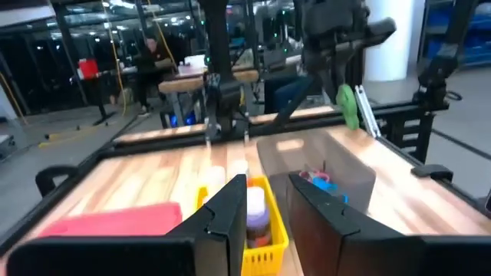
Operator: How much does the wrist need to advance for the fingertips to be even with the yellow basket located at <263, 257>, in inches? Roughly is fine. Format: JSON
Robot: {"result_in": 5}
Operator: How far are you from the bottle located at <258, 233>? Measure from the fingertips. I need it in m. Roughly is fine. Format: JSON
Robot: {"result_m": 0.20}
